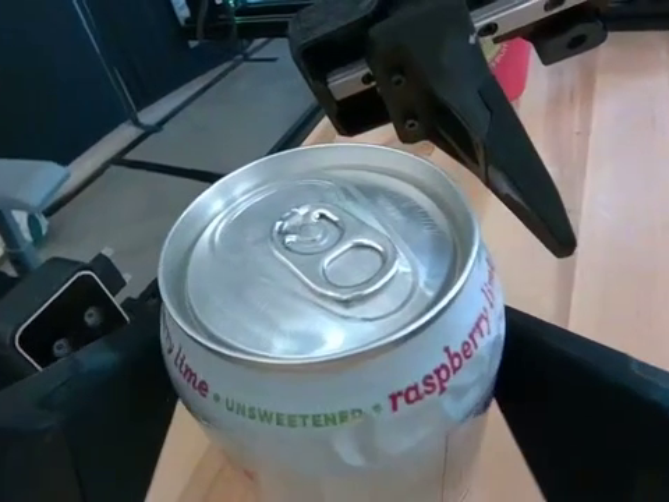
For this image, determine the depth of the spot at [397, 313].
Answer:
7.3 centimeters
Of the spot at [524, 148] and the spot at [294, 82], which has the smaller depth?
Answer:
the spot at [524, 148]
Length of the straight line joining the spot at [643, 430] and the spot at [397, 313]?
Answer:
3.6 centimeters
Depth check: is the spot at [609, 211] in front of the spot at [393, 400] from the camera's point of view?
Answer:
no
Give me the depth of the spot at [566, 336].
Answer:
8.8 centimeters
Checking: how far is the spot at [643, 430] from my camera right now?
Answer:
6.5 centimeters
